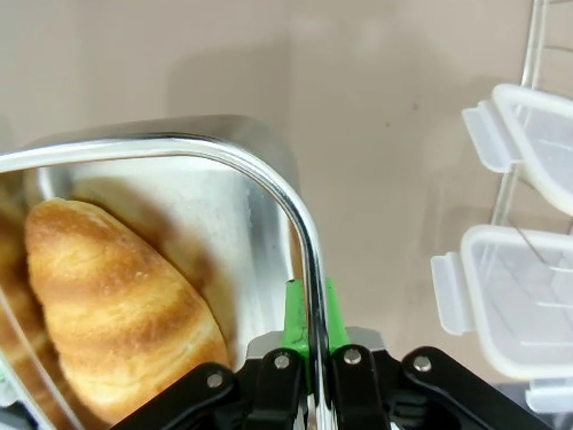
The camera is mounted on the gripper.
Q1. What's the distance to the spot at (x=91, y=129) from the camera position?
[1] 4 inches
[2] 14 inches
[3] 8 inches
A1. [2] 14 inches

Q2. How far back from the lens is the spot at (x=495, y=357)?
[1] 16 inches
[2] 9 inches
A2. [2] 9 inches

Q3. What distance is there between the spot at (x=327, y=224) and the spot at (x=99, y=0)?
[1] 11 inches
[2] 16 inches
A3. [1] 11 inches

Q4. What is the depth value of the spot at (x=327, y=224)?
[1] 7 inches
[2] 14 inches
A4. [2] 14 inches

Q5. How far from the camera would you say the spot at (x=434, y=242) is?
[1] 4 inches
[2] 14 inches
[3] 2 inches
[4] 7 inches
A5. [2] 14 inches

